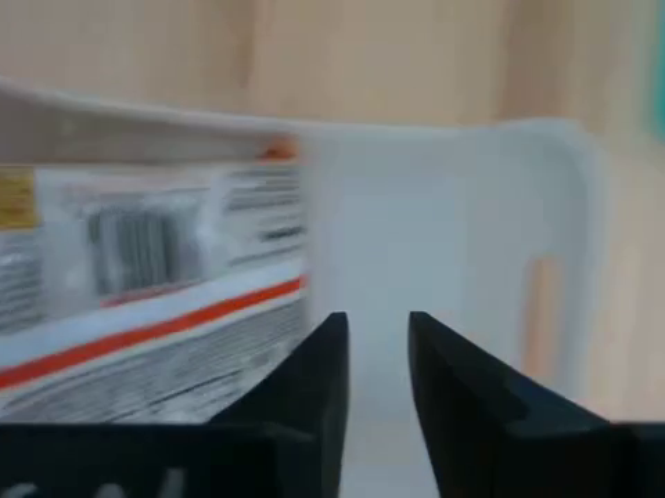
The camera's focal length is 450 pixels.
Find the distance between the point at <541, 473> and the camera. Answer in a sentence.
The estimated depth of the point at <541, 473> from the camera is 5.2 centimetres.
Please tell me the depth of the point at <586, 205> as seen from the camera. Answer in a sentence.
The point at <586, 205> appears at a camera distance of 21.4 centimetres.
quick q: the point at <426, 198> under 30 centimetres from the cam? (Y/N)
Y.
Tell me how far into the scene the point at <585, 122> sits, measured from the camera. Answer in a sentence.
The distance from the camera to the point at <585, 122> is 20.8 centimetres.
